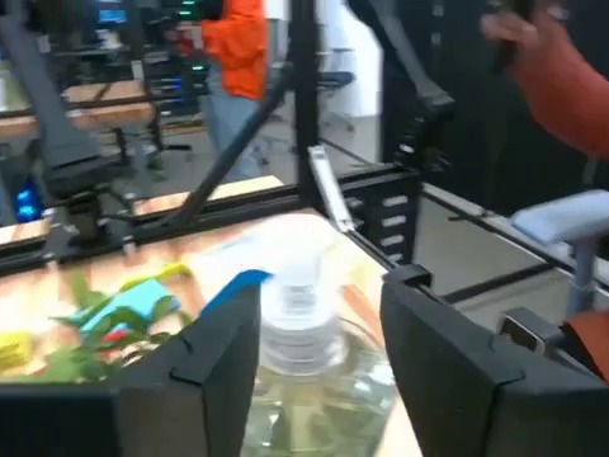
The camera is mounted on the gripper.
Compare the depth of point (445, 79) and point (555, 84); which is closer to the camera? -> point (555, 84)
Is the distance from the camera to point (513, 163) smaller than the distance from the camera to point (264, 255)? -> No
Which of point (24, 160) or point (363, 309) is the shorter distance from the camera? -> point (363, 309)
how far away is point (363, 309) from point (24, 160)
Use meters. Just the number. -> 2.413
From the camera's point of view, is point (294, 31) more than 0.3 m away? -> Yes
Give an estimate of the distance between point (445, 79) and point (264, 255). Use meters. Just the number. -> 2.314
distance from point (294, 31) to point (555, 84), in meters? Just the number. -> 0.354
